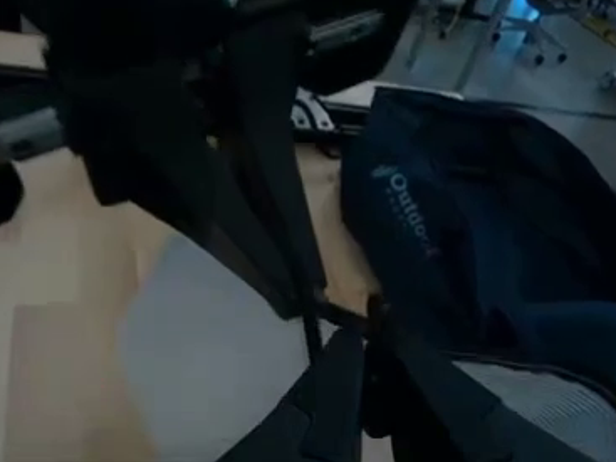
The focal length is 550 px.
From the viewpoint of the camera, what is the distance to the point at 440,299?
17.75 inches

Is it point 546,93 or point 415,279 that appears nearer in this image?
point 415,279

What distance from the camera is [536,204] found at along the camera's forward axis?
625mm

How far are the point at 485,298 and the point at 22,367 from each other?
1.155ft

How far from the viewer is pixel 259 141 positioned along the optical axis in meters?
0.155

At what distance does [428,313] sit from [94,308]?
261 millimetres

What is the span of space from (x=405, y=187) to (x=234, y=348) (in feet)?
0.689

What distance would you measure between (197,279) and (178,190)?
0.301m

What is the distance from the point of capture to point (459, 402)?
0.233ft

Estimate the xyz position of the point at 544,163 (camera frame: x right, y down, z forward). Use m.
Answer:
(0.277, -0.078, 0.635)

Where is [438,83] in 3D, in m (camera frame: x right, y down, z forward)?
(0.787, -0.884, 3.298)

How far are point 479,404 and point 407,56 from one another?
363.5 cm

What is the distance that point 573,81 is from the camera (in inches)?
157.12

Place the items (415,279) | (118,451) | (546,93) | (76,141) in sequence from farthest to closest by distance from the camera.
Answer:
(546,93) → (415,279) → (118,451) → (76,141)

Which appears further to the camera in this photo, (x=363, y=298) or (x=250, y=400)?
(x=363, y=298)

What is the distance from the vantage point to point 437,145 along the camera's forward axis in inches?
25.35

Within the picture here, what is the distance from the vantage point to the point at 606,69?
425.5 centimetres

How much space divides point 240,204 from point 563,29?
5.200 m

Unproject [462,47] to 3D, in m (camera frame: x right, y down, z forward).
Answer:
(1.084, -1.281, 3.855)

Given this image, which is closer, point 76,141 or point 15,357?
point 76,141

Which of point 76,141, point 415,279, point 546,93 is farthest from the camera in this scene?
point 546,93

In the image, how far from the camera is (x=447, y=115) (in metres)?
0.641

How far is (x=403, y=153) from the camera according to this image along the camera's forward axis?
0.514 m
